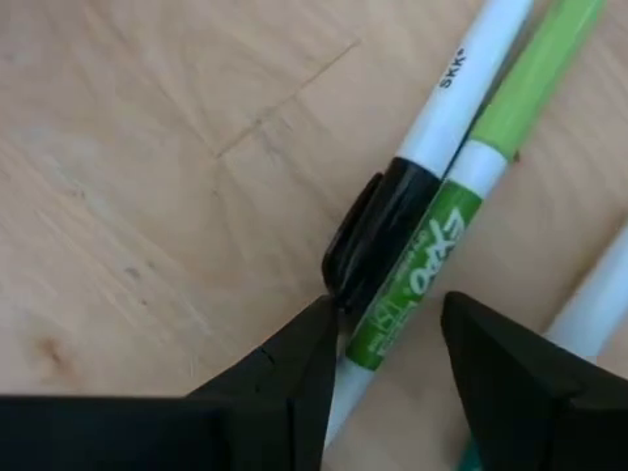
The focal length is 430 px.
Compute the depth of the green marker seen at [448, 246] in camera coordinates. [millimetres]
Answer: Around 90 mm.
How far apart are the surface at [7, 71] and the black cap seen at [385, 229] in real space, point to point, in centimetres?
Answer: Somewhere around 9.2 cm.
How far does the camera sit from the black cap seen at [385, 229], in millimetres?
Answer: Somewhere near 91 mm.
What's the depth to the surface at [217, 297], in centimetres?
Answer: I'd say 10.1 cm.
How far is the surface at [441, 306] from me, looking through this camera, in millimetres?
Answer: 99 mm or so.
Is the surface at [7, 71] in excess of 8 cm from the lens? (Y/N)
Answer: Y
